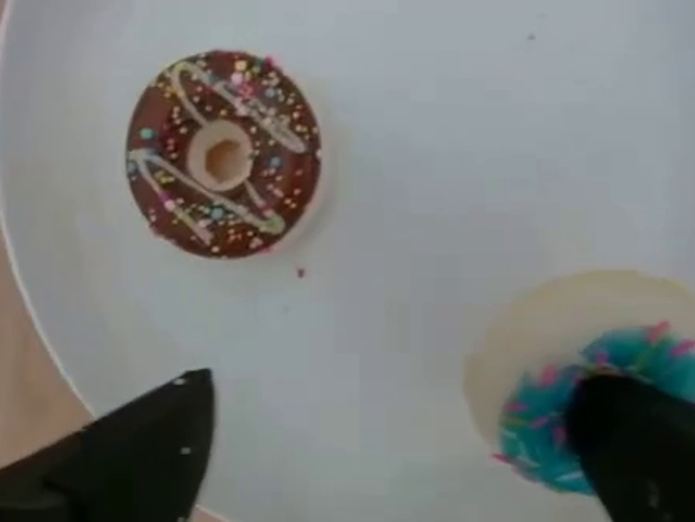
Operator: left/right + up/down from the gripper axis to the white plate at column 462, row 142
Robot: 2.1 centimetres to the right, 4.6 centimetres up
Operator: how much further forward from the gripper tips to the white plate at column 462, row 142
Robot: approximately 3.7 centimetres
